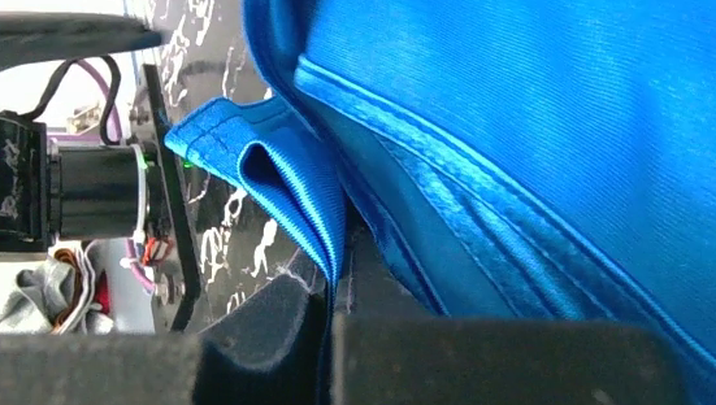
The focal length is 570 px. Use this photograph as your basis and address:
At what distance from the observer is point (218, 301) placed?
11.11 inches

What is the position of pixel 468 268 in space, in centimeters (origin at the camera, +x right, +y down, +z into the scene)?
(2.2, 1.3, 11.1)

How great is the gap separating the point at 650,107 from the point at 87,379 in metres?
0.075

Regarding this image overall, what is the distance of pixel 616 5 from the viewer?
78 mm

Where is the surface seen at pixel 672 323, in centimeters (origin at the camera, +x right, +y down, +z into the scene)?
(4.4, 1.7, 7.8)

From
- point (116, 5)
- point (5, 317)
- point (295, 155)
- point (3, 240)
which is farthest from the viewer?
point (5, 317)

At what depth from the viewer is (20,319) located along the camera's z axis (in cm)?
59.1

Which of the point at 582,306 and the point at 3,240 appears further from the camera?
the point at 3,240

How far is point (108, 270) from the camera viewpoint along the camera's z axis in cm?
62.4

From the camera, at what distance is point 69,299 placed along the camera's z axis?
1.960 ft

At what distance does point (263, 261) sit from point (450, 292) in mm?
128

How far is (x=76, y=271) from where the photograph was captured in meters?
0.609

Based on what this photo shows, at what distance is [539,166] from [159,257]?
1.049 ft

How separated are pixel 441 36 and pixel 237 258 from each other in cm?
17.2

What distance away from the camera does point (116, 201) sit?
355 mm

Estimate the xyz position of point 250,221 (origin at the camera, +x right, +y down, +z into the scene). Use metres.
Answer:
(-0.046, 0.008, 0.241)

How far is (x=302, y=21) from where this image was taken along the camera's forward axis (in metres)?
0.148

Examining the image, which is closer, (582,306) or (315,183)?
(582,306)

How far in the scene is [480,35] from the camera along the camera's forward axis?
10.3cm

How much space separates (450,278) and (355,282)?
0.024m

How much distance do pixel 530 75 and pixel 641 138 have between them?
23 millimetres

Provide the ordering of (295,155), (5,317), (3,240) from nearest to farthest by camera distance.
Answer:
1. (295,155)
2. (3,240)
3. (5,317)

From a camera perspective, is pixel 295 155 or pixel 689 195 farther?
pixel 295 155
